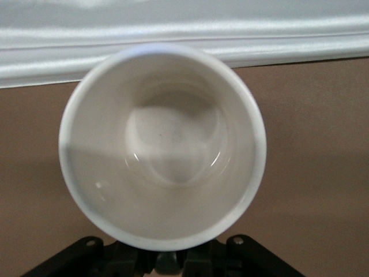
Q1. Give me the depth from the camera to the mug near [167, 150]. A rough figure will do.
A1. 185 mm

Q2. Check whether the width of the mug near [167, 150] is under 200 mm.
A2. yep

